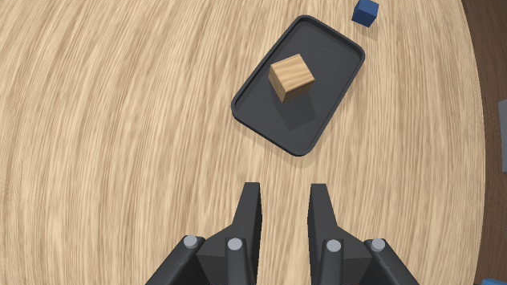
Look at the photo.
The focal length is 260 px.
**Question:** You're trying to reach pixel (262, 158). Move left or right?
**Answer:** left

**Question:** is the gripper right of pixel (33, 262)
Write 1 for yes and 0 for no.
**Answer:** 1

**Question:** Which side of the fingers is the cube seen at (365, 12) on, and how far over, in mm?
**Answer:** right 116 millimetres

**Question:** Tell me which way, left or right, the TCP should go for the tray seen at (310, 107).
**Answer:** right

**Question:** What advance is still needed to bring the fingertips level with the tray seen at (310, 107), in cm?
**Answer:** ~22.6 centimetres

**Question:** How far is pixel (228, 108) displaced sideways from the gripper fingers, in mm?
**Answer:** left 75 millimetres

